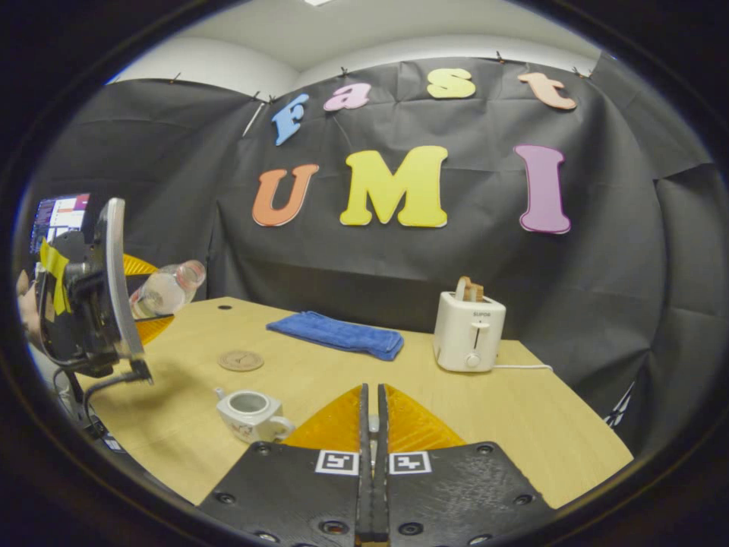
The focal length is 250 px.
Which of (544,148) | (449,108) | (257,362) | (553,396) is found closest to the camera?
(553,396)

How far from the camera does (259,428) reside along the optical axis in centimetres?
17.2

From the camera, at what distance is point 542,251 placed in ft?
1.629

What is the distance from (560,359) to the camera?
0.466m

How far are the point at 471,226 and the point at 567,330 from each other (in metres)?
0.432

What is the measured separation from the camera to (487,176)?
1.830ft

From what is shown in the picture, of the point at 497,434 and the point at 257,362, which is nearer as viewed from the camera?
the point at 497,434

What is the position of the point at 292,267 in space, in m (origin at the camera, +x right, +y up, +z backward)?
(-0.254, 0.024, -0.827)

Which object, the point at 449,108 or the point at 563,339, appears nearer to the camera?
the point at 563,339

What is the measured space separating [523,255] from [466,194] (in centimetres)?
24.5

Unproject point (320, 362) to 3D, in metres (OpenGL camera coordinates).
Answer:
(-0.092, -0.207, -0.459)

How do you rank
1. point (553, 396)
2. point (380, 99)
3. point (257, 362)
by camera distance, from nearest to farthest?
point (553, 396)
point (257, 362)
point (380, 99)

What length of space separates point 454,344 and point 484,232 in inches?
13.58

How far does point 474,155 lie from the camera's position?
0.576 m

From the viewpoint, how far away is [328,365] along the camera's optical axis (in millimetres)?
447

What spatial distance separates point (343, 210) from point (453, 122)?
0.514m

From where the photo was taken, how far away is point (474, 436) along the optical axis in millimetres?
221

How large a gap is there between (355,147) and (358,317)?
0.679m

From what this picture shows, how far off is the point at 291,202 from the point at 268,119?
0.680 meters

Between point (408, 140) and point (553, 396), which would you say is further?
point (408, 140)

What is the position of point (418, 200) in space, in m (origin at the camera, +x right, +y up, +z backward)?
(0.156, 0.243, -0.660)

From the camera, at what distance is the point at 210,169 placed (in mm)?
917

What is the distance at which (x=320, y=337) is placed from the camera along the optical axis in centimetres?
56.5
